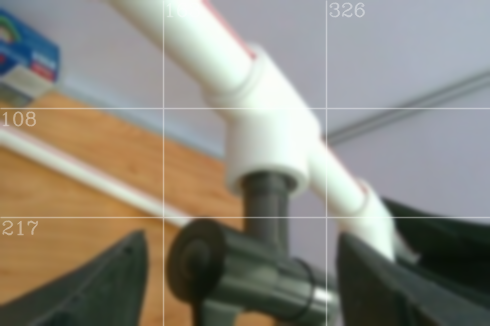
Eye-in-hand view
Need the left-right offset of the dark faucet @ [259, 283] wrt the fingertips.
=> right: 0.6 centimetres
